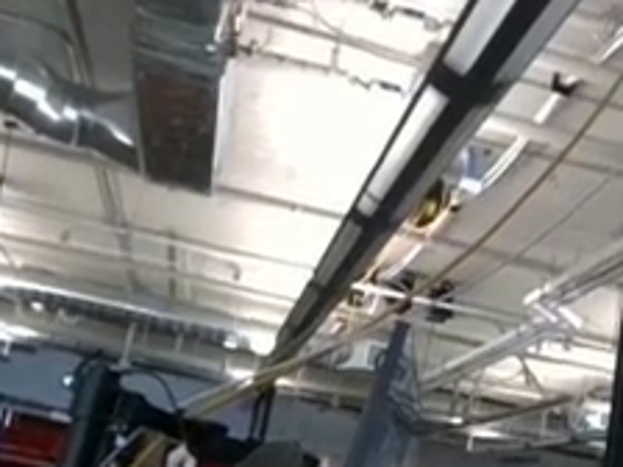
Operator: Of the two, point (515, 454) and point (246, 37), which is closest to the camera?
A. point (515, 454)
B. point (246, 37)
Robot: B
Operator: Please compare point (390, 6) and point (579, 118) and say which is nearer to the camera.
A. point (579, 118)
B. point (390, 6)
Robot: B
Operator: Which one is less deep in the scene, point (463, 293) or point (146, 132)?
A. point (463, 293)
B. point (146, 132)
Robot: B
Operator: Give me the range from the camera to point (204, 451).
A. 224 cm
B. 45 cm
C. 131 cm
D. 77 cm
Robot: C
Operator: Please give distance of point (579, 118) from point (463, 293).
A. 321 cm
B. 210 cm
Robot: B
Operator: distance point (515, 454) and point (246, 37)
A. 641 cm
B. 319 cm
Robot: B
